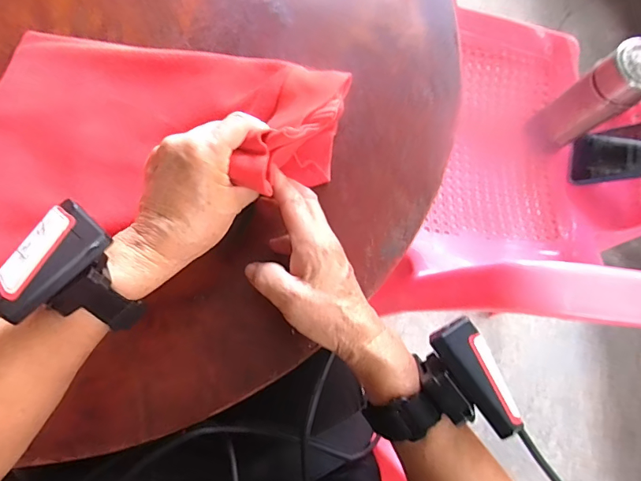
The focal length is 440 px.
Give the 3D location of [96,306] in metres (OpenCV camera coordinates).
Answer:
(-0.137, 0.040, 0.256)

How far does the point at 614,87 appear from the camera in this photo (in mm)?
515

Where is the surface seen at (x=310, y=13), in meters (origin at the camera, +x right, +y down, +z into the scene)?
(-0.012, -0.239, 0.461)

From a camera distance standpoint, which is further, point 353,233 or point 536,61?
point 536,61

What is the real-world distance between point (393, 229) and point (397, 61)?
0.591ft

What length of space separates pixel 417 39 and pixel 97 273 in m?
0.393

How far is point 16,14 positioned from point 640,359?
3.804 feet

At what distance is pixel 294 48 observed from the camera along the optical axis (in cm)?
45.0

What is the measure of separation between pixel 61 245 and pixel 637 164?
66.8 cm

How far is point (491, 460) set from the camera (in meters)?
0.292

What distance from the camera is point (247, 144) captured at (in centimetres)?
30.2

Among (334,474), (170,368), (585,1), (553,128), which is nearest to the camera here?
(170,368)

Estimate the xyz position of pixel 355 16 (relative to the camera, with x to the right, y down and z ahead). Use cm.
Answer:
(3.6, -23.4, 46.4)

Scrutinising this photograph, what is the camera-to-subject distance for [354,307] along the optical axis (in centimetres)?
30.2

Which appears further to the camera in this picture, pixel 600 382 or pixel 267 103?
pixel 600 382

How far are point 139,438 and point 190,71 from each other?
12.58 inches

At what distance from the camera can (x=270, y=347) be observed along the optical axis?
368 mm

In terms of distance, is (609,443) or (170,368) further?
(609,443)

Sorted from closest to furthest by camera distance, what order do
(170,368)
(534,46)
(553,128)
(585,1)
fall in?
(170,368), (553,128), (534,46), (585,1)

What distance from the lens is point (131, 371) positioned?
0.343 meters

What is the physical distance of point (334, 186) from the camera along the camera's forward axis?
412mm

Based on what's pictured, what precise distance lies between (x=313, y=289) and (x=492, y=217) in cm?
40.4

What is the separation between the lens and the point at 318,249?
0.301 m
